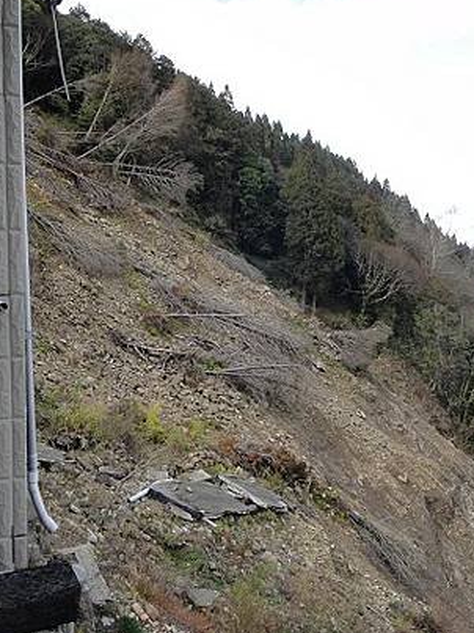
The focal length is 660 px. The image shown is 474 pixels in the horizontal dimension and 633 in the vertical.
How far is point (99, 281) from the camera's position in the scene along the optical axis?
39.1ft

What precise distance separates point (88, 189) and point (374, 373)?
28.1 ft

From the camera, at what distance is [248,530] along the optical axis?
6575mm

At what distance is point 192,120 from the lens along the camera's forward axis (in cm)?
2049

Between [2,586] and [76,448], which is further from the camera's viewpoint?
[76,448]

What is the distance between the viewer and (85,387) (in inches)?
347

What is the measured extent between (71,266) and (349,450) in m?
5.87

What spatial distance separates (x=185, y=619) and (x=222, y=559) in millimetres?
1293

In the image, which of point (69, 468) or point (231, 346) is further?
point (231, 346)

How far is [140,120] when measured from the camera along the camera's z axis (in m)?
17.8

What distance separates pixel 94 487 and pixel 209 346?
17.5ft

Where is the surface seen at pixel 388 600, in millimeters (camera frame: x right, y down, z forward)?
(1521, 2856, 6699)

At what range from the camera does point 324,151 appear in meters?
35.5

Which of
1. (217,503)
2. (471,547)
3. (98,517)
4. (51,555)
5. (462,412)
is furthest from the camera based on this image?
(462,412)

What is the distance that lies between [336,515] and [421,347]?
12.4 metres

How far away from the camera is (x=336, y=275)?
21.9m

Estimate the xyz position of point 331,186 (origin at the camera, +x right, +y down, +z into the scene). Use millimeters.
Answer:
(3323, -4568, 23434)

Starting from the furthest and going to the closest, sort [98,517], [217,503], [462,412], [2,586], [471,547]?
1. [462,412]
2. [471,547]
3. [217,503]
4. [98,517]
5. [2,586]

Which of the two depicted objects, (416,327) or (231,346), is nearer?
(231,346)

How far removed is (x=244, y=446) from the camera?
339 inches

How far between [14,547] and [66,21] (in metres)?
20.2

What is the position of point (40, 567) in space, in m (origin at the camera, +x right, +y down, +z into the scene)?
(-0.77, 0.98, 2.55)

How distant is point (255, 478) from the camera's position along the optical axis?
26.6ft
